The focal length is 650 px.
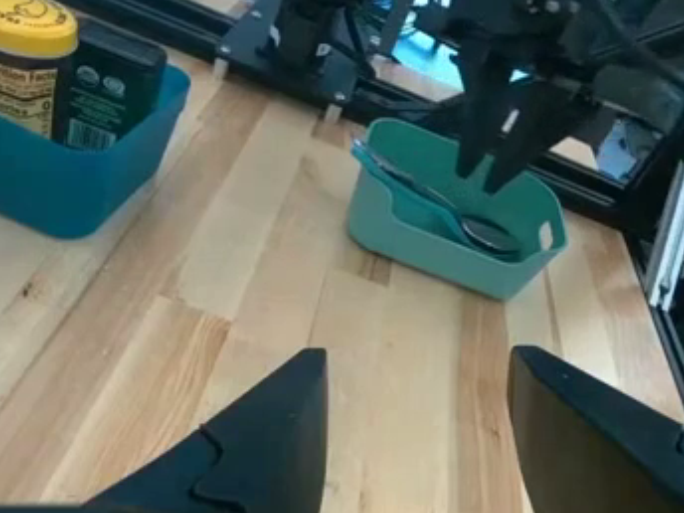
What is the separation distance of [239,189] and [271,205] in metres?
0.025

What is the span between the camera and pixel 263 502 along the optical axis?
0.203 ft

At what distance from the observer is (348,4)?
22.09 inches

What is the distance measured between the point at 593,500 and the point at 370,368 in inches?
11.95

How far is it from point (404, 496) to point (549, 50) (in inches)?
10.11

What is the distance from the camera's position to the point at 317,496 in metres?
0.092

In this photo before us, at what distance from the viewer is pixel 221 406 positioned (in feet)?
1.053

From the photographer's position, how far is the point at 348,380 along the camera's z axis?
0.362 meters

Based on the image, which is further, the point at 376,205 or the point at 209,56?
the point at 209,56

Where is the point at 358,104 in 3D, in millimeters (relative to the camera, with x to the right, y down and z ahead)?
(16, -140, 597)

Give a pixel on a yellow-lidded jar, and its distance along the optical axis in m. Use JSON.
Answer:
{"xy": [22, 46], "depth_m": 0.311}

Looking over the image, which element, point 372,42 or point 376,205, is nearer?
point 376,205

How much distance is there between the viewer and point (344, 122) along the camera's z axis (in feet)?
1.961

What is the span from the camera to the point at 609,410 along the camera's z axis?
0.257 feet

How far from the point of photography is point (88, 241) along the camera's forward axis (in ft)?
1.231

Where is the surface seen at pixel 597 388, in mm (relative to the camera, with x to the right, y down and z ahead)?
(35, 18, 86)

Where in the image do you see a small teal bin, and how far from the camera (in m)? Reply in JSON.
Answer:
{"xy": [513, 227], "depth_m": 0.516}

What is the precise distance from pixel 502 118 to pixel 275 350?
211mm

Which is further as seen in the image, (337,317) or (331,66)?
(331,66)
